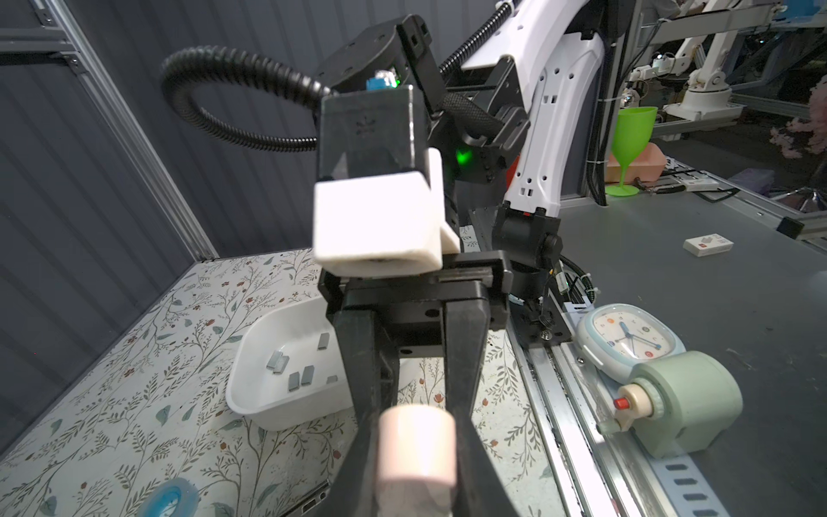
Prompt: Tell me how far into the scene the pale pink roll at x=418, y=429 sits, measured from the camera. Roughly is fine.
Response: 7 centimetres.

